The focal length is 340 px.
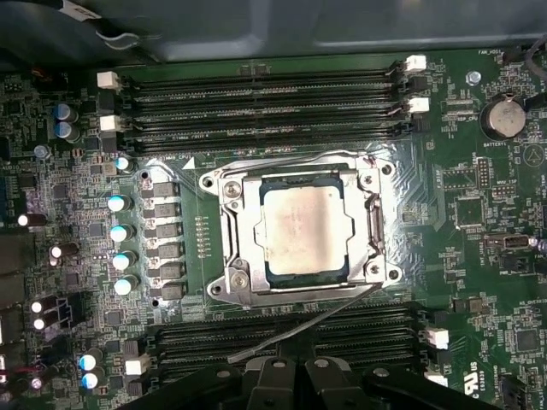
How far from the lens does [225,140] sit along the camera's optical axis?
175mm

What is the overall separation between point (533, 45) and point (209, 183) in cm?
18.0

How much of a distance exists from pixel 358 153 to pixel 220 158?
0.236 feet

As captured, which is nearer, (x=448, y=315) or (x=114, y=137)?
(x=114, y=137)

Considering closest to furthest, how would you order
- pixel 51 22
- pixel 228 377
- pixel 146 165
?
pixel 228 377 < pixel 51 22 < pixel 146 165

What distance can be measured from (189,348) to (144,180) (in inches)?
3.54

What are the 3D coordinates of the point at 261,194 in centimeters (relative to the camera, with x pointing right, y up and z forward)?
(-0.5, 0.8, 17.3)

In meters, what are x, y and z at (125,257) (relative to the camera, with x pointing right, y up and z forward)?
(-0.072, -0.023, 0.166)

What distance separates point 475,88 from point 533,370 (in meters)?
0.161

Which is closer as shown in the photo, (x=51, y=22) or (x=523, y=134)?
(x=51, y=22)

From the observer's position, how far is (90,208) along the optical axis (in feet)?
0.570

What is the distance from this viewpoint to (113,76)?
0.156 m

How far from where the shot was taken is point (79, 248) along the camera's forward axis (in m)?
0.173

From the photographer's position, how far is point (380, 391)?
10.3 cm

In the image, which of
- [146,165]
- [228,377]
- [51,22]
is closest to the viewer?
[228,377]

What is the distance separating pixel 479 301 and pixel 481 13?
144mm

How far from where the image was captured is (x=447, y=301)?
0.185 metres

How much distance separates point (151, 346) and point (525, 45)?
25.1cm

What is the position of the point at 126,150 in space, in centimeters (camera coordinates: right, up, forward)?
(-7.0, 2.9, 16.3)

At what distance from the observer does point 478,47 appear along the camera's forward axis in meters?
0.183

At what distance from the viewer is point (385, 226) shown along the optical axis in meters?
0.182

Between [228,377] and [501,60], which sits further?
[501,60]

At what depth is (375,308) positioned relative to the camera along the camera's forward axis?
18.0 centimetres
